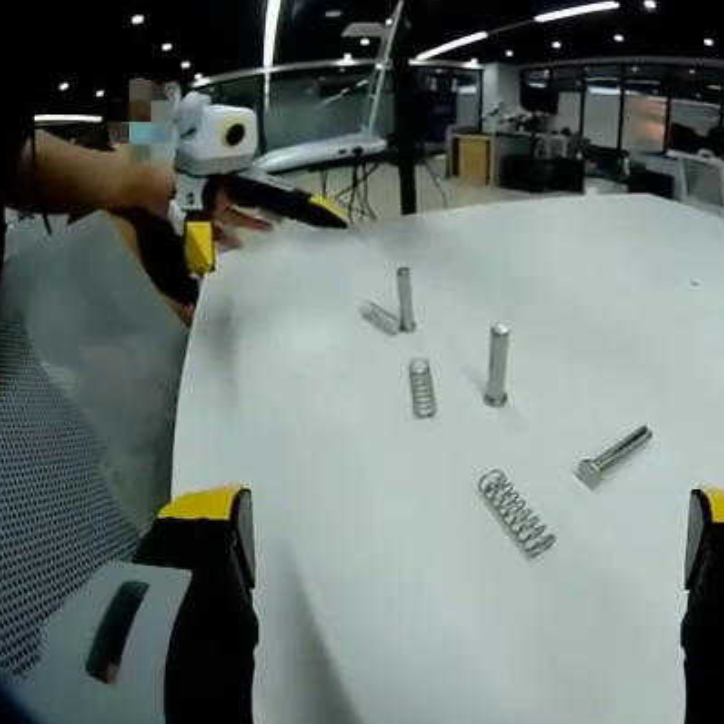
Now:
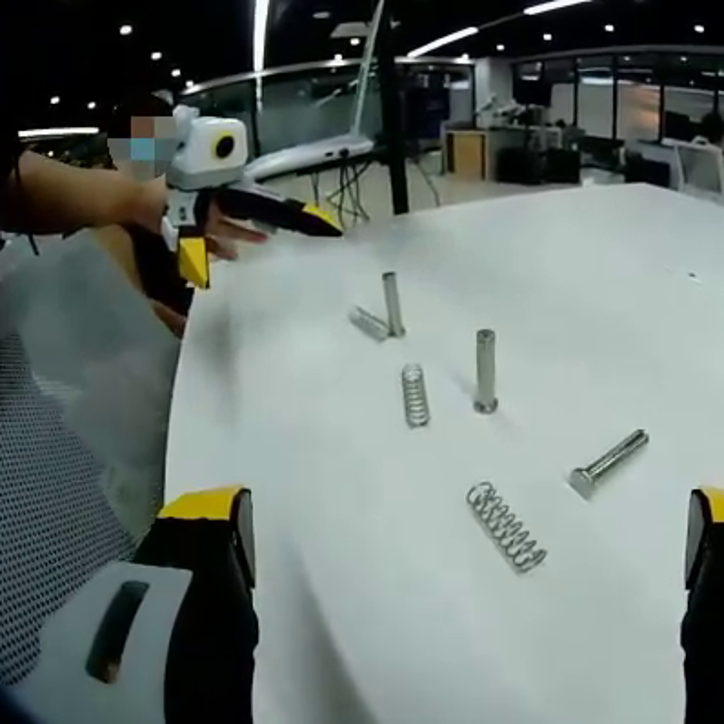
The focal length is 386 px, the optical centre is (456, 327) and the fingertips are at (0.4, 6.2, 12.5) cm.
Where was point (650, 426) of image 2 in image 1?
[652, 423]
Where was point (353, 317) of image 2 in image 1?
[364, 311]
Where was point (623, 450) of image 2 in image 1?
[628, 444]
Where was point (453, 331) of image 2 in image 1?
[465, 328]
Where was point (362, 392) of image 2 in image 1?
[369, 383]
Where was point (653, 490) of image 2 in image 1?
[654, 485]
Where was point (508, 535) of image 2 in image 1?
[518, 521]
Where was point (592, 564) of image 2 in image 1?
[597, 552]
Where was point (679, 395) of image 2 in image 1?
[680, 397]
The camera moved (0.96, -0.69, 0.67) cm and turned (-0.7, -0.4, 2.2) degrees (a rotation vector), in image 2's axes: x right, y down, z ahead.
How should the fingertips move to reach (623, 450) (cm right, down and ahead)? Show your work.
Match in image 1: (628, 444)
Lens distortion: noticeable, but triangulation still works here
With the camera's turn undone = (628, 444) rotated by (0.7, 0.4, -2.2) degrees = (635, 433)
Disparity in y = 433 − 450 = -17 px
Pixels from centre = 433 − 327 = 106 px
Depth = (focal length × move down − pixels from centre × move ahead) ÷ disparity = (386 × (-0.69) − 106 × 0.67) ÷ (-17) = (-266.34 − 71.02) ÷ (-17) = -337.36 ÷ (-17) = 19.8 cm
Right of the camera ≈ 9.5 cm
Down from the camera ≈ 7.0 cm
Offset = (right, down, depth) − fingertips = (9.5, 7.0, 19.8) − (0.4, 6.2, 12.5) = (9.1, 0.8, 7.3) cm
Between the fingers? no
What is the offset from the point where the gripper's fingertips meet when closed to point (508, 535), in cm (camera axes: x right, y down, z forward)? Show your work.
Match in image 1: (518, 521)
Lens distortion: too large to triangulate
Estimated depth ≈ 17.2 cm
Right of the camera ≈ 2.6 cm
Down from the camera ≈ 10.4 cm
Offset = (right, down, depth) − fingertips = (2.6, 10.4, 17.2) − (0.4, 6.2, 12.5) = (2.2, 4.2, 4.7) cm
Between the fingers? no
